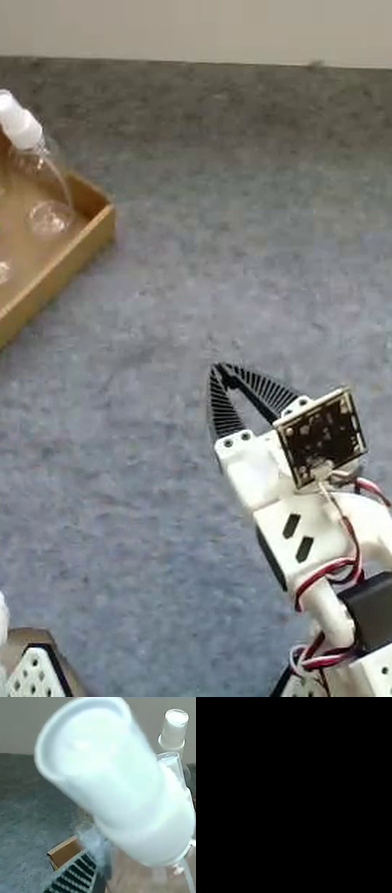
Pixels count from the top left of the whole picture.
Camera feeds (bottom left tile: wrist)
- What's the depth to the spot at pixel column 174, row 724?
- 19.9 centimetres
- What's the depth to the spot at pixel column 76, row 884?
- 10.0 centimetres
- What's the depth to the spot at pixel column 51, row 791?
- 40.5 centimetres
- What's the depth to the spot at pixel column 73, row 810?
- 36.4 centimetres
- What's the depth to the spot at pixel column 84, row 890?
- 9.7 centimetres
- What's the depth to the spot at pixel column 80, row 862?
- 11.0 centimetres
